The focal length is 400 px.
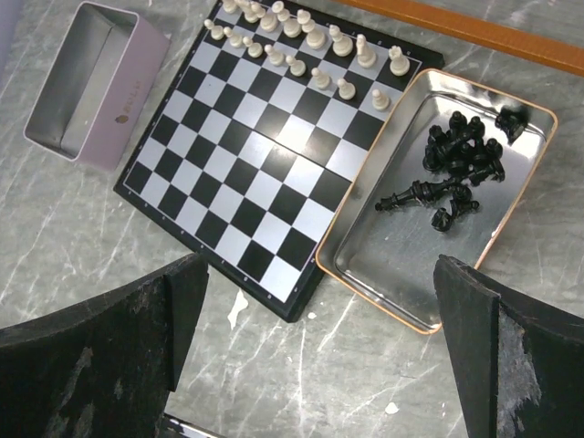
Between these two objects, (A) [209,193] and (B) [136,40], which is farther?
(B) [136,40]

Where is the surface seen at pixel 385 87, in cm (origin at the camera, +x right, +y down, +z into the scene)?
(8.8, -12.4, 36.3)

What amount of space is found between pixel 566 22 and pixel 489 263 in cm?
22.0

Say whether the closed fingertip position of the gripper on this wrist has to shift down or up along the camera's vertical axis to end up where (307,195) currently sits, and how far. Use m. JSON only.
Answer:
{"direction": "up", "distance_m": 0.040}

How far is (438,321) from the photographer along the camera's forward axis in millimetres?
320

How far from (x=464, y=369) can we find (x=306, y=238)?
0.874 ft

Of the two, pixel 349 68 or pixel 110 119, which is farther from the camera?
pixel 110 119

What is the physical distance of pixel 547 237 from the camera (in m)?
0.298

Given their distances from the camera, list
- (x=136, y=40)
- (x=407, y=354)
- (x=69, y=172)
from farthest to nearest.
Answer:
(x=69, y=172), (x=136, y=40), (x=407, y=354)

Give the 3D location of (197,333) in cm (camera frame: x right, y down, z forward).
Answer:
(-9.8, 12.1, 43.0)

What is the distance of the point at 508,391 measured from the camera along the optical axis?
0.082 metres

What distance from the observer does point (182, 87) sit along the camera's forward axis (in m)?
0.476

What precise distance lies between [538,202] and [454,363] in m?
0.245

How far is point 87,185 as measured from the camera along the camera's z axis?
0.542m

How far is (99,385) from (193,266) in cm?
6.1

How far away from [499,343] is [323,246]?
0.818 ft

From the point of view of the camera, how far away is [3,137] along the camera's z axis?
64.1cm

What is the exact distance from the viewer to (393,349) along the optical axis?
33.8 centimetres

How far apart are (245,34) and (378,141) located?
22.3 cm

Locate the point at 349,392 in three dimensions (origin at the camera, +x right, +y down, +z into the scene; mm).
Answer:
(52, 155, 349)

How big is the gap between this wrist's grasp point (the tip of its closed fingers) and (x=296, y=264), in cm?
22.7

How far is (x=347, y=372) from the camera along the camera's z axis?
353 mm

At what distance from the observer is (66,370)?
0.258ft

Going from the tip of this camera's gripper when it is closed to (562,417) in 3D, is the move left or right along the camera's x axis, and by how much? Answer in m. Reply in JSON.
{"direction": "right", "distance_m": 0.036}

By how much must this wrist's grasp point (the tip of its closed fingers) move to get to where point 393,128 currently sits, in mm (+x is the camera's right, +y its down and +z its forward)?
(78, -97, 188)

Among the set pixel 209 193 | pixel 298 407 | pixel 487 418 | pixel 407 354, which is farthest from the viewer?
pixel 209 193

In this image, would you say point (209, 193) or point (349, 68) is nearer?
point (349, 68)
